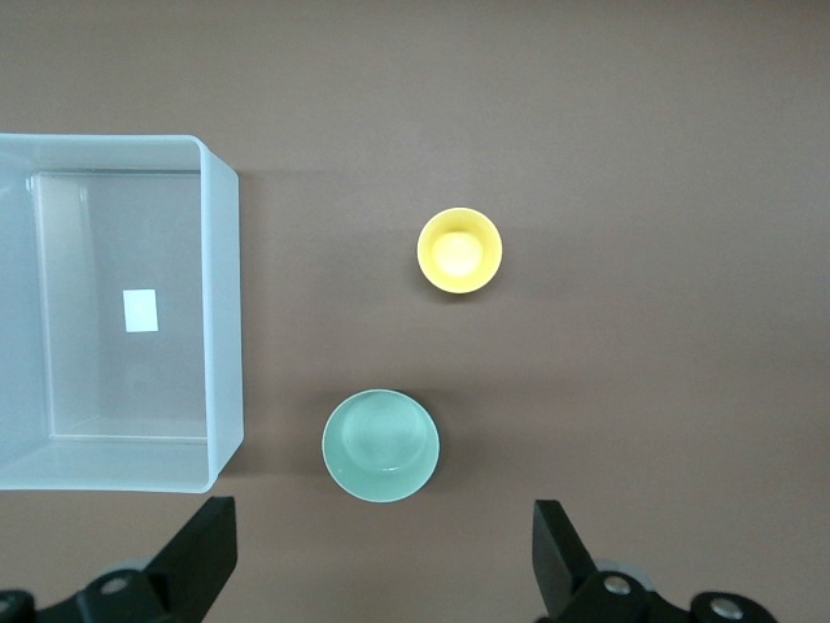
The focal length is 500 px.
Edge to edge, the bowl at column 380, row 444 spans 12.4 centimeters.
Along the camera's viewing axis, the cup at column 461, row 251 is 52.8 centimeters out.
